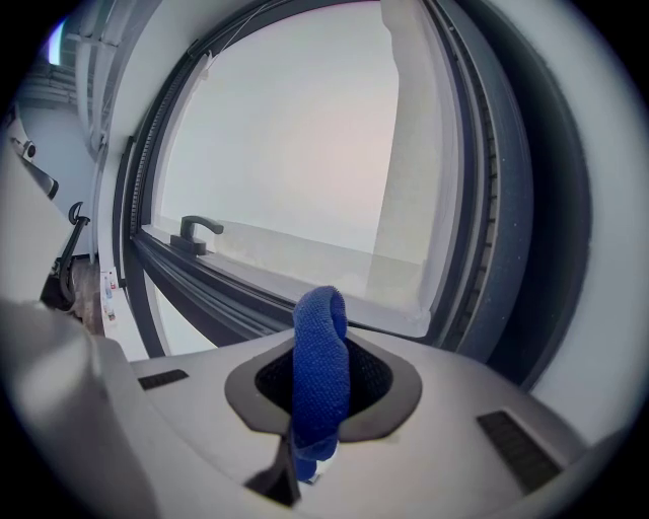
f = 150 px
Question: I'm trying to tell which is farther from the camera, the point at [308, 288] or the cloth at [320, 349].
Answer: the point at [308, 288]

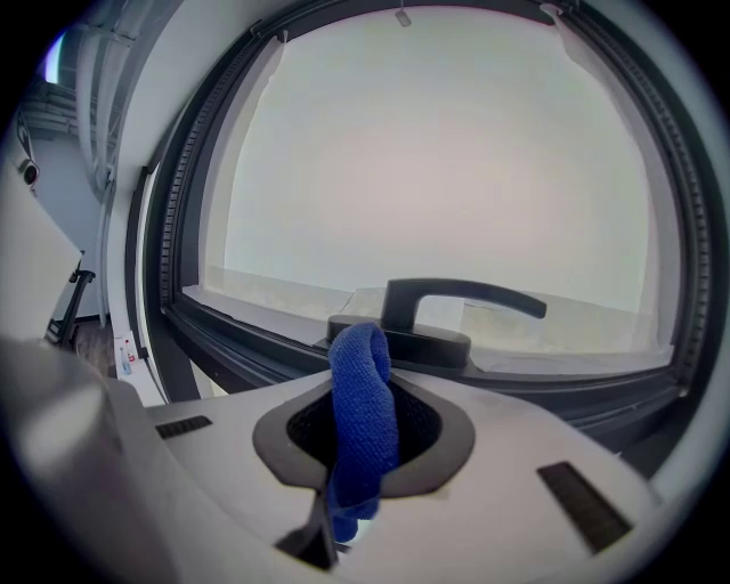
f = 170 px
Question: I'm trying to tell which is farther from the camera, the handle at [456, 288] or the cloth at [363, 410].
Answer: the handle

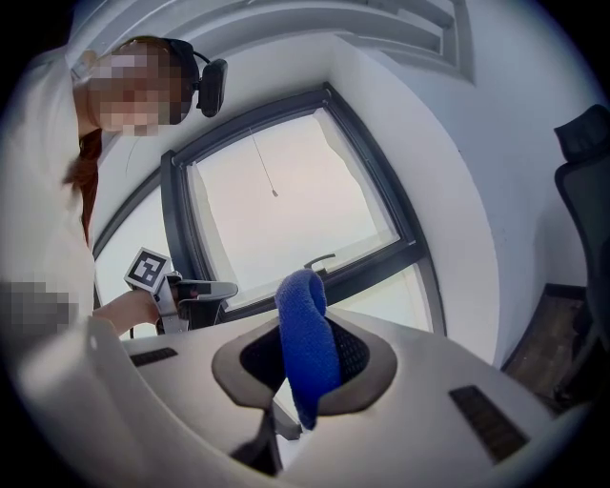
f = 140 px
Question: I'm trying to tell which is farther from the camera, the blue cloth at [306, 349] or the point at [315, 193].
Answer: the point at [315, 193]

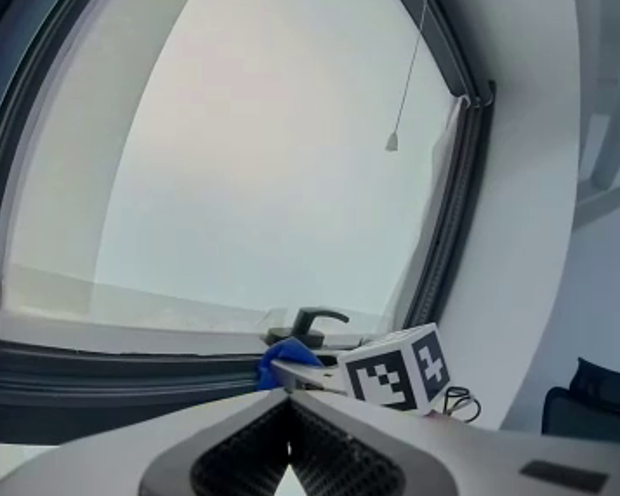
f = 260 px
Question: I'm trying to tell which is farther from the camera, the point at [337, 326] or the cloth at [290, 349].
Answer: the point at [337, 326]

